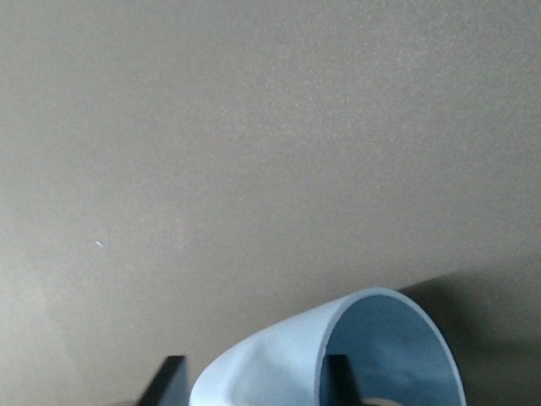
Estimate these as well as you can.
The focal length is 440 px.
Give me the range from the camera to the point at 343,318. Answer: ~180 mm
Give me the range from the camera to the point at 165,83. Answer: ~242 mm
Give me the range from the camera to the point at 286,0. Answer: ~184 mm
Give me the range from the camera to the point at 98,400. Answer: ~390 mm
